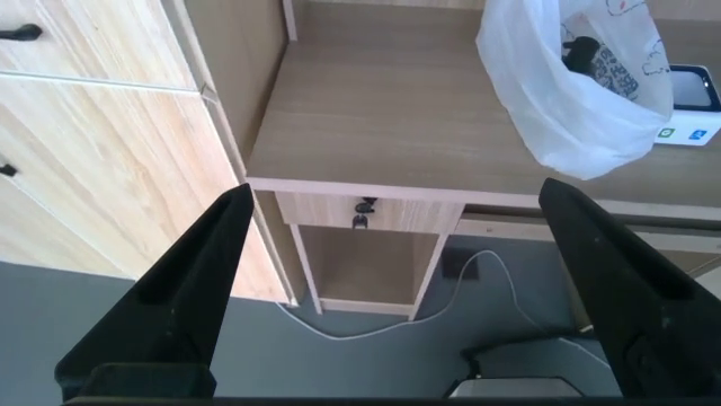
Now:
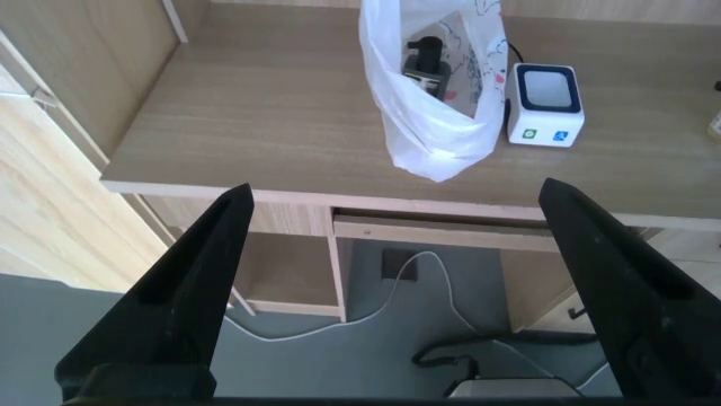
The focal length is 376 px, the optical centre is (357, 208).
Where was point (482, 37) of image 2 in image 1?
[626, 37]
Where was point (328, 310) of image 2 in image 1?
[397, 309]
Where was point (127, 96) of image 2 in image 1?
[255, 93]
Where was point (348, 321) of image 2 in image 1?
[415, 320]
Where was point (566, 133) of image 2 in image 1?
[704, 132]
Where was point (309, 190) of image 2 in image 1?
[458, 187]
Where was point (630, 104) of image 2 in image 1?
out of view
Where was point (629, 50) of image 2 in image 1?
out of view
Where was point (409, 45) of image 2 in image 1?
[564, 45]
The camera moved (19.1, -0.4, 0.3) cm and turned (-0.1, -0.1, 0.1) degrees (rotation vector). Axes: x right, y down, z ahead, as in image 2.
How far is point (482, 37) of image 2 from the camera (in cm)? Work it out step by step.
Same point in image 1: (626, 37)
Lens distortion: small
With the camera's turn undone = (626, 37) rotated by (0.1, 0.1, -0.1) degrees = (627, 36)
Parallax in x = 627 - 482 = 145 px
Pixels from centre = 627 - 357 = 270 px
Depth = (focal length · move right - pixels from centre · move ahead) / parallax = (376 · 19.1 - 270 · 0.3) / 145 = (7181.6 - 81) / 145 = 7100.6 / 145 = 49.0 cm
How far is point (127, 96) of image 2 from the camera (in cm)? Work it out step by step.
Same point in image 1: (255, 93)
Lens distortion: small
With the camera's turn undone = (255, 93) rotated by (0.1, 0.1, -0.1) degrees = (255, 93)
Parallax in x = 255 - 127 = 128 px
Pixels from centre = 255 - 357 = -102 px
Depth = (focal length · move right - pixels from centre · move ahead) / parallax = (376 · 19.1 - (-102) · 0.3) / 128 = (7181.6 - (-30.6)) / 128 = 7212.2 / 128 = 56.3 cm
